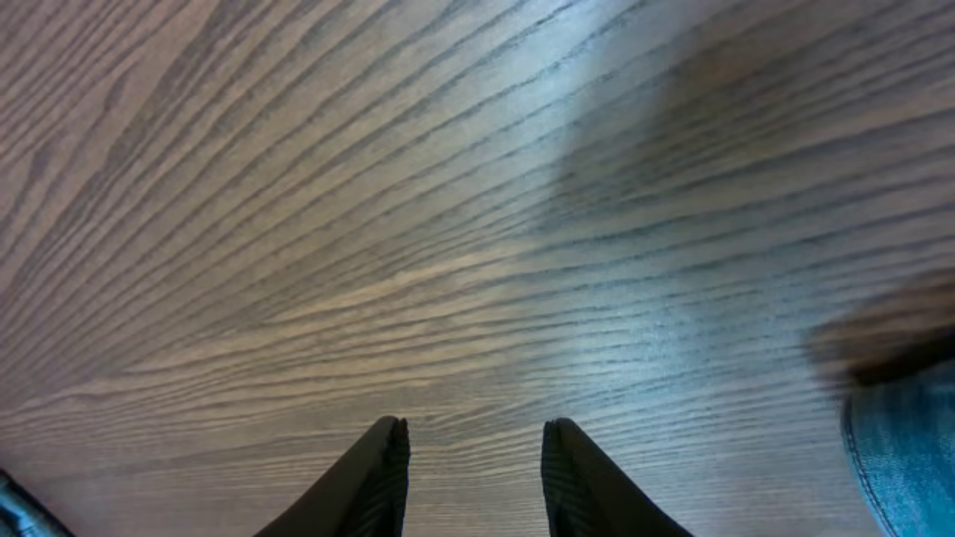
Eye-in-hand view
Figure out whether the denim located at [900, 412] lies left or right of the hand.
right
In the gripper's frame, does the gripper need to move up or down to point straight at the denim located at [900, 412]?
down
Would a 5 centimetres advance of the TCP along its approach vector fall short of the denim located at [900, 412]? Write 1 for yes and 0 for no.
0
